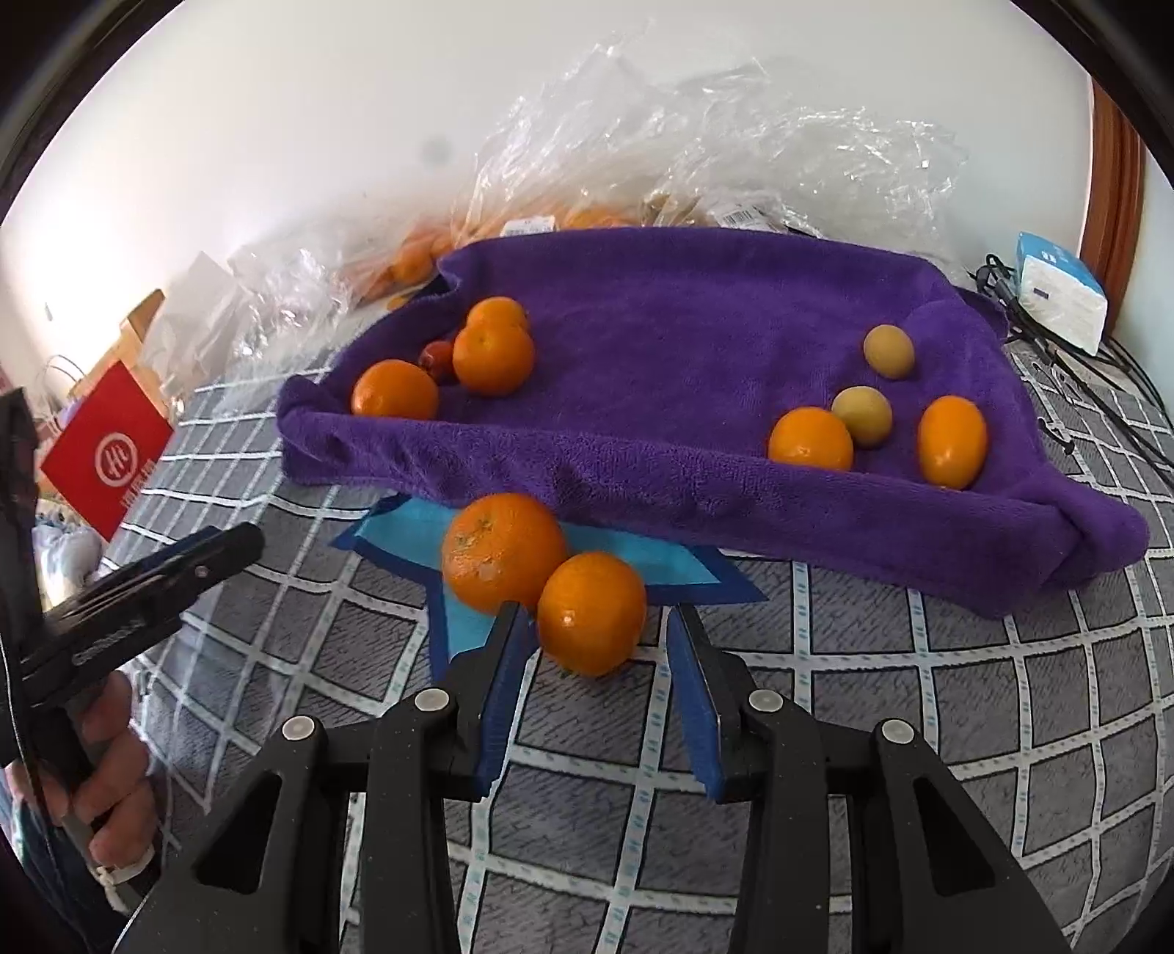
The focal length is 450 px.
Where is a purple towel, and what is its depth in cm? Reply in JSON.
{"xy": [674, 343], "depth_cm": 22.0}
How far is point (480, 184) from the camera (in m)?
0.332
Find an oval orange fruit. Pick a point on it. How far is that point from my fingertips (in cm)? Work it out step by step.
Where the fingertips would meet: at (599, 625), depth ≈ 12.9 cm
Oval orange fruit: at (593, 607), depth ≈ 11.9 cm
Ahead = object depth − fingertip depth = 11.9 − 12.9 = -1.0 cm
Right of the fingertips ≈ -0.2 cm
Down from the fingertips ≈ -0.8 cm
Distance = √(ahead² + right² + down²) = √((-1.0)² + (-0.2)² + (-0.8)²) = 1.3 cm
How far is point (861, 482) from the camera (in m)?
0.113
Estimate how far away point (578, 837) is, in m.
0.097
